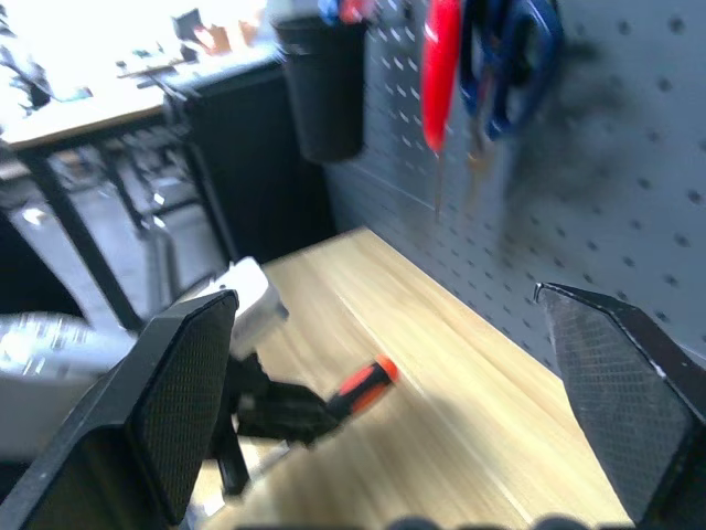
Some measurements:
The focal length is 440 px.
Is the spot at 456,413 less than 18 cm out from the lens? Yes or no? No
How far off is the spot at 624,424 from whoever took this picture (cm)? 7.3 cm
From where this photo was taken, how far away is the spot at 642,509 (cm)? 6.8 cm
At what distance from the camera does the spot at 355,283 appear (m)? 0.539 m
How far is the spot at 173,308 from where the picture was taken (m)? 0.092 m
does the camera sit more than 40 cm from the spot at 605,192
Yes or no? No
